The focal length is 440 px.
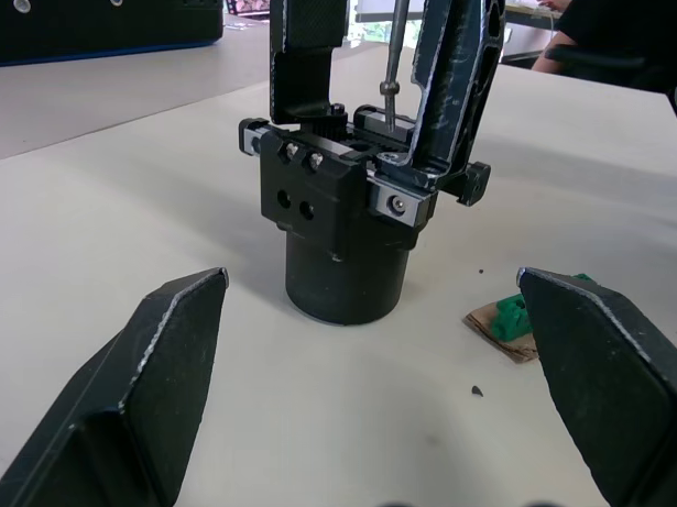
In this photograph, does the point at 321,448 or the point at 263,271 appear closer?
the point at 321,448

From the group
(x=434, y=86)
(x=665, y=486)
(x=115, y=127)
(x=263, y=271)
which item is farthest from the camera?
(x=115, y=127)

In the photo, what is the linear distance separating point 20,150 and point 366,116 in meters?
0.214

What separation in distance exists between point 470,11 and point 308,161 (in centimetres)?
5.6

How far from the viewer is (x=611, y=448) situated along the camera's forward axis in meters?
0.070

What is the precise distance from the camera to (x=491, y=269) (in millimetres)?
198

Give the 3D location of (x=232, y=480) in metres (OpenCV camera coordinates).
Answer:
(-0.026, 0.057, 0.108)

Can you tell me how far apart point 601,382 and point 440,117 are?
7.5 cm

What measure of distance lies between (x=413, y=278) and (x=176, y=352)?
130 millimetres

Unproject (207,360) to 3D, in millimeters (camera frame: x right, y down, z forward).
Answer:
(-27, 22, 90)

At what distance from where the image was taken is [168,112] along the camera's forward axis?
0.326 metres

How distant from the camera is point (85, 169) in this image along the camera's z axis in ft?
0.776

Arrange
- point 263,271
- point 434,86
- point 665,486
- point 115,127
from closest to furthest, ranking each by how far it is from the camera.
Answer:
point 665,486, point 434,86, point 263,271, point 115,127

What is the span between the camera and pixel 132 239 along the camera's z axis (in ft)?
0.613

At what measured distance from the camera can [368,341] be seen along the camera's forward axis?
0.155 meters

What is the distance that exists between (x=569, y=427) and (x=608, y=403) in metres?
0.014

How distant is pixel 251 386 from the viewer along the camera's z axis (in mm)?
132

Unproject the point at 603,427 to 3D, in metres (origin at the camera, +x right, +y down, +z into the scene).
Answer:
(0.044, 0.029, 0.072)

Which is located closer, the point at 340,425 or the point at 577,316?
the point at 577,316

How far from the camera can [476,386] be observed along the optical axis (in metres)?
0.142

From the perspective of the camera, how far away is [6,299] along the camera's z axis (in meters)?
0.149

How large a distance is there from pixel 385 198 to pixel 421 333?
0.201 ft

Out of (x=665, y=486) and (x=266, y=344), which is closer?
(x=665, y=486)
